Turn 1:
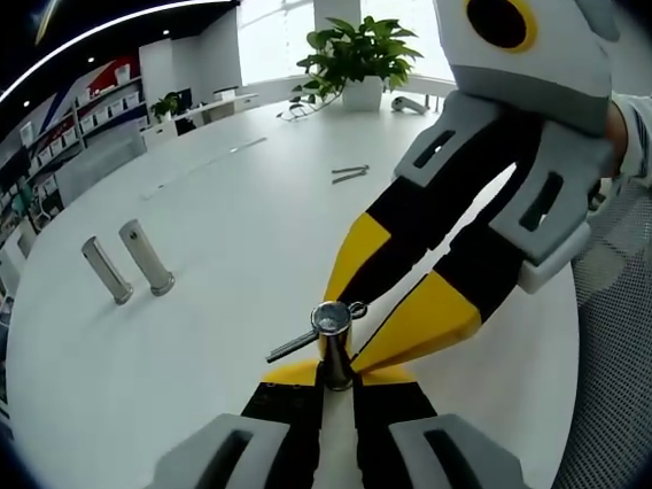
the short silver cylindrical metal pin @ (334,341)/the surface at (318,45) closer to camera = short silver cylindrical metal pin @ (334,341)
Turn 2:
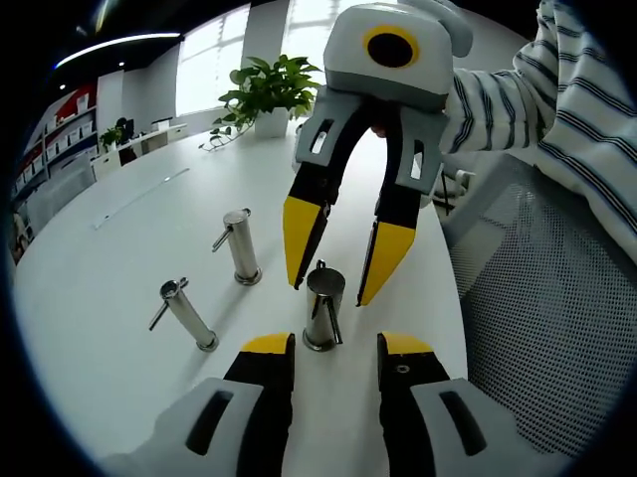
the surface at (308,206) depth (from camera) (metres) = 0.112
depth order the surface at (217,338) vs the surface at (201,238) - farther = surface at (201,238)
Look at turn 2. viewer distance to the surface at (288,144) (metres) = 0.642
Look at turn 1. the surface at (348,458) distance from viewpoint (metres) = 0.082
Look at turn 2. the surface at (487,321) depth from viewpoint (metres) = 0.186
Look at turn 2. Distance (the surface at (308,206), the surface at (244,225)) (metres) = 0.063
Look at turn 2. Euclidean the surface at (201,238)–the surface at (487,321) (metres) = 0.355
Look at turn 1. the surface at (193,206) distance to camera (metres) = 0.282
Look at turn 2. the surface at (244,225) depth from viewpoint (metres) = 0.146
